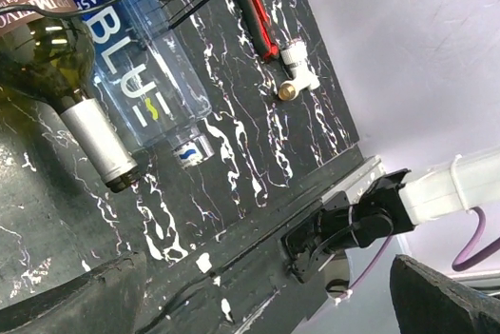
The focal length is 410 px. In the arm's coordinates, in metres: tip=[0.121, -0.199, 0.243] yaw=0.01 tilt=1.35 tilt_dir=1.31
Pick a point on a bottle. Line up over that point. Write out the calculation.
Bottle: pixel (41, 56)
Spot straight below the gripper: (13, 309)
Error right in the picture ~ -0.039 m (as if seen from straight overhead; perspective puts the point's pixel right of the landing spot)
Error up in the picture ~ 0.155 m
Picture right, in the arm's axes = (cos(yaw), sin(yaw)) = (cos(0.01), sin(0.01)) = (1.000, 0.010)
Picture up, in the arm's axes = (-sin(yaw), cos(yaw)) = (-0.010, 1.000)
Move = error right * picture right + error up * picture up = -0.039 * (1.000, 0.010) + 0.155 * (-0.010, 1.000) = (-0.041, 0.155) m
Target = tip + move = (0.121, -0.199) + (-0.041, 0.155) = (0.080, -0.044) m
Distance to move = sqrt((-0.041)**2 + 0.155**2) = 0.160 m
Already lined up (within 0.02 m)? 0.160 >= 0.02, so no
